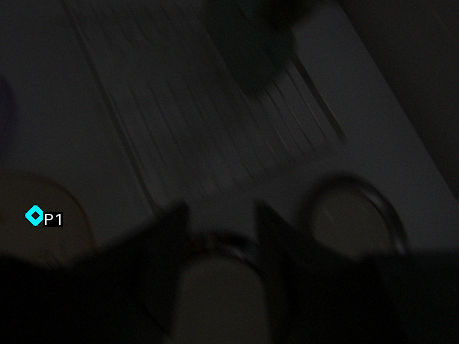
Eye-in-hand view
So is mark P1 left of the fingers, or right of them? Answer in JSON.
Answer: {"value": "left"}
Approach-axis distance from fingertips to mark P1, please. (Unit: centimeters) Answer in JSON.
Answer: {"value_cm": 9.2}
